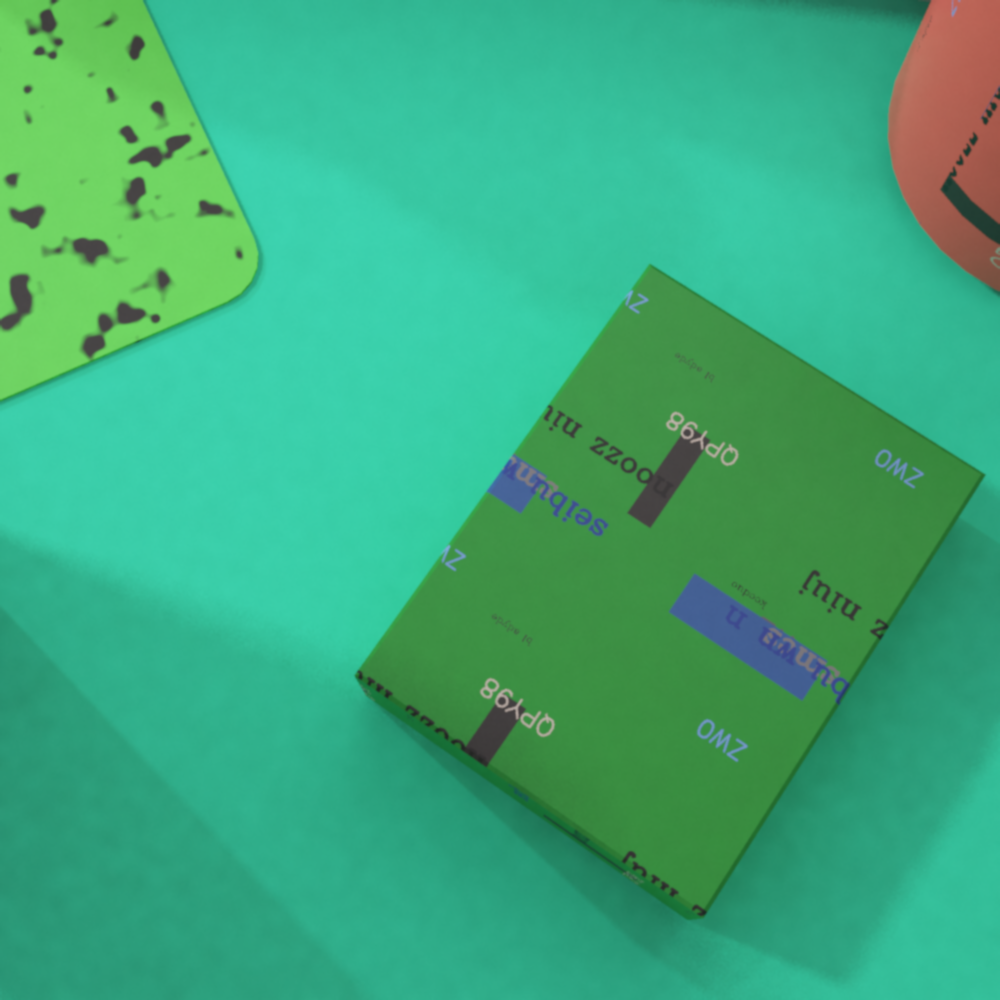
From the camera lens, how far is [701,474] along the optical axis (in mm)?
288

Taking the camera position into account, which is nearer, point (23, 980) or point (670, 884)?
point (670, 884)

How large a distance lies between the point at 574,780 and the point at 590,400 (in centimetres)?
6.7

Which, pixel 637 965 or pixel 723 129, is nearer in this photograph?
pixel 637 965

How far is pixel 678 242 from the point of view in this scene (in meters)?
0.327

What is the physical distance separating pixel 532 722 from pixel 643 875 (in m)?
0.031

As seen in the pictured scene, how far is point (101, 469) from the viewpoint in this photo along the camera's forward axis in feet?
1.034

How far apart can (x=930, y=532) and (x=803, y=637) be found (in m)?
0.030

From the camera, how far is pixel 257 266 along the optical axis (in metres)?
0.326

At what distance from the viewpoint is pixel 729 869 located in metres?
0.270

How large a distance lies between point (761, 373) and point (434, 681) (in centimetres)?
8.0

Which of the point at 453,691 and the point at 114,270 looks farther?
the point at 114,270

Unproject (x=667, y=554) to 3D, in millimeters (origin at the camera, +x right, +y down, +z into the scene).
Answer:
(29, 9, 284)

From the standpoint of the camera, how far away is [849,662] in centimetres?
27.9

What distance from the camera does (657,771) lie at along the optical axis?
0.899 ft

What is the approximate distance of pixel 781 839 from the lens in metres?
0.297

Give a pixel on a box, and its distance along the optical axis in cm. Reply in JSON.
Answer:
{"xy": [669, 590], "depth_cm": 28.2}

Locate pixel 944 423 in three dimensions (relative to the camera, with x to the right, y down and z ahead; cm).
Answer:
(8.6, -1.5, 31.7)
